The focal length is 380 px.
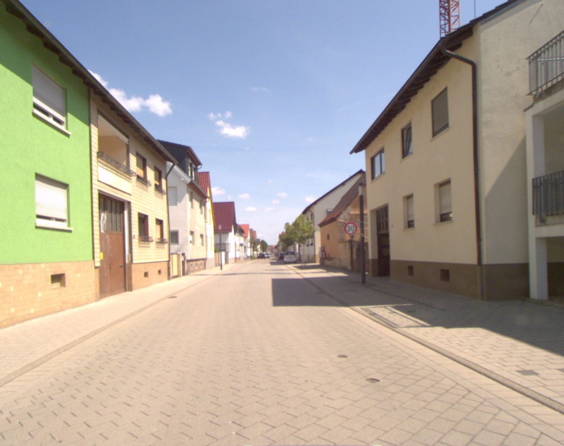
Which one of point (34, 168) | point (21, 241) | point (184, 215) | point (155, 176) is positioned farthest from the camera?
point (184, 215)

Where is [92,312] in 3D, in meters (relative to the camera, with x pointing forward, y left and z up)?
(10.91, 5.76, -2.69)

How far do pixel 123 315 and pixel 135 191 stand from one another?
7875 millimetres

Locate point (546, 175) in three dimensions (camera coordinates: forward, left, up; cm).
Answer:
(997, -627, 108)

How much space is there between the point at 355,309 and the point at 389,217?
877 cm

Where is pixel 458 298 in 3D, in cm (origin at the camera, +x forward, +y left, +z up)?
(1132, -497, -219)

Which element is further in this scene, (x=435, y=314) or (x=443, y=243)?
(x=443, y=243)

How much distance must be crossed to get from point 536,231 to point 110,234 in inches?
546

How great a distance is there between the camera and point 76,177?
38.1 ft

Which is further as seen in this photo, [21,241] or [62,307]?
[62,307]

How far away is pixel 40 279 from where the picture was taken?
9.25 metres

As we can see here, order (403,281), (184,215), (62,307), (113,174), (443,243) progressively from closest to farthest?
(62,307), (443,243), (113,174), (403,281), (184,215)

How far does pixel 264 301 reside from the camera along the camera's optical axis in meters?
12.1

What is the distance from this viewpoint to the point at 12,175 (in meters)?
8.54

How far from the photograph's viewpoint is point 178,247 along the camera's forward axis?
2802 centimetres

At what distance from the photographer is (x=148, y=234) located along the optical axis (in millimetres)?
18659

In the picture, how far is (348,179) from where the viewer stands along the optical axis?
46889 mm

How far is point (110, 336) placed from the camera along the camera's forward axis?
26.1ft

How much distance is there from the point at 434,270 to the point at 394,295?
1.96 meters

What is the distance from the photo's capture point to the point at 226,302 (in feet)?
42.0

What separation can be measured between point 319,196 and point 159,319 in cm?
3734

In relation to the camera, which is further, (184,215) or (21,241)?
(184,215)

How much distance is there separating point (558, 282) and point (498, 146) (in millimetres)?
3780
